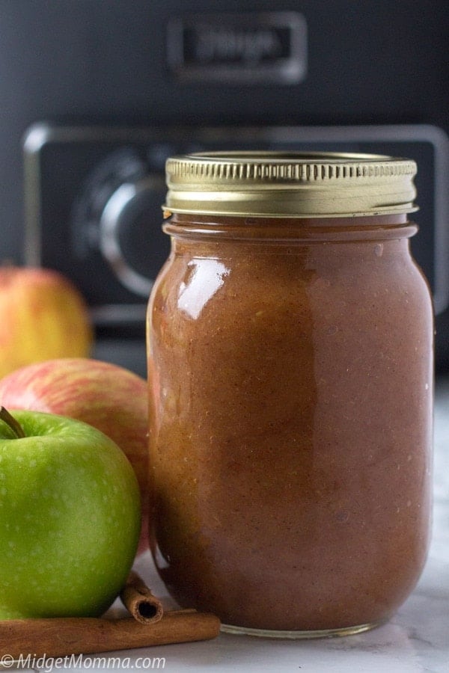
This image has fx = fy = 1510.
Input: Ignore everything else; how wide is the glass mason jar? Tell me briefly.
Output: Something like 7.9 centimetres.
Input: Which would need a longer box to fit in, the glass mason jar or the gold metal jar lid? Tell me briefly.
Output: Going with the glass mason jar.
